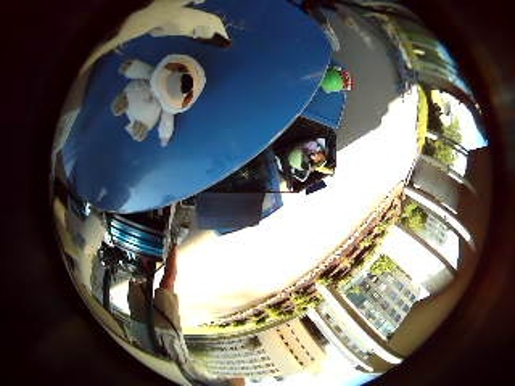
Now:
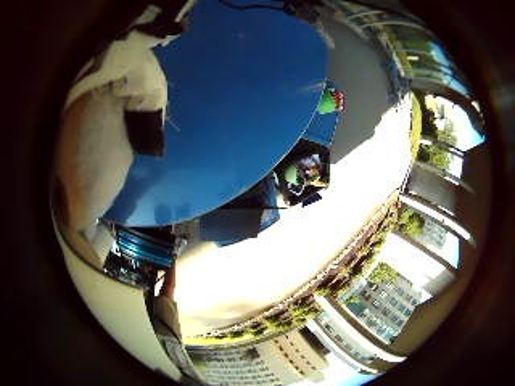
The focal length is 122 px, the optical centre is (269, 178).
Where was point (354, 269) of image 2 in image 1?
[356, 260]
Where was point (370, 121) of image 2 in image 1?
[377, 109]
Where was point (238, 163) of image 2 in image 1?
[231, 134]
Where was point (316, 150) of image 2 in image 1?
[321, 134]
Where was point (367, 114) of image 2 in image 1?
[374, 102]
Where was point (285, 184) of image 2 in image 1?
[289, 169]
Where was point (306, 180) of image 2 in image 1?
[311, 166]
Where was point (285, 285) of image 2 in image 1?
[287, 274]
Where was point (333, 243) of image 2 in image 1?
[336, 233]
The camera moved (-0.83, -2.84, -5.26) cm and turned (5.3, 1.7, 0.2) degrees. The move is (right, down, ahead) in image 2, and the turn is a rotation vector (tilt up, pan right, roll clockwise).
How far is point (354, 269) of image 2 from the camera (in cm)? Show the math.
Match in image 1: (356, 260)
Lens distortion: too large to triangulate
Depth by eye ~ 378.2 cm
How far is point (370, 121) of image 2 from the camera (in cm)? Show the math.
Match in image 1: (377, 109)
Lens distortion: too large to triangulate
Depth by eye ~ 184.4 cm
